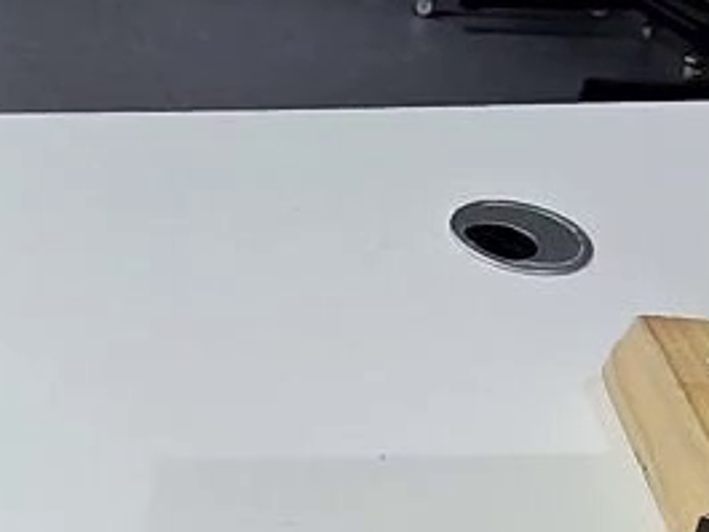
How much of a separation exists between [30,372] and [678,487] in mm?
189

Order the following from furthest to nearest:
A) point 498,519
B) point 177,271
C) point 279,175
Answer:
1. point 279,175
2. point 177,271
3. point 498,519

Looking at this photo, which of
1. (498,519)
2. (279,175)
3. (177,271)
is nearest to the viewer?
(498,519)

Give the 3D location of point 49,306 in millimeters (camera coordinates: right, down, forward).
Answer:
(-101, 13, 268)

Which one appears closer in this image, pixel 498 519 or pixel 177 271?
pixel 498 519

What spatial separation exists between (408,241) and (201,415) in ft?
0.438

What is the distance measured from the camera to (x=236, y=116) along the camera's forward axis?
0.411 meters

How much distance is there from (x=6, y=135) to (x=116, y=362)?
0.160m

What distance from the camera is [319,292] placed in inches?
11.71

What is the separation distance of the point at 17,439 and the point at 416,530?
0.367 ft

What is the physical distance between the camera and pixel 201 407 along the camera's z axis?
0.236 meters

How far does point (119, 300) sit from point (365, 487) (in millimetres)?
113

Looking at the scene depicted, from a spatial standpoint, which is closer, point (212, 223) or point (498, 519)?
point (498, 519)

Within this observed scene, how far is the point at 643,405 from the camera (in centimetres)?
24.6

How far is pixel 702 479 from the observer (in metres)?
0.214

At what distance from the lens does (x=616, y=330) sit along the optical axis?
303 millimetres

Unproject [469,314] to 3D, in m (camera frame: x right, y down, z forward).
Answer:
(0.041, 0.018, 0.299)

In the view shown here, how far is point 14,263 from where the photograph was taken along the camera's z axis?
287 millimetres

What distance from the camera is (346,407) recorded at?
24.5 cm

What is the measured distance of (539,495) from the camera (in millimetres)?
224

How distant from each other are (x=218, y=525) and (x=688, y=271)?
0.234m

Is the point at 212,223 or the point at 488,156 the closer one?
the point at 212,223

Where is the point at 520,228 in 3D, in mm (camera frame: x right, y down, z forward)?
(70, -14, 358)
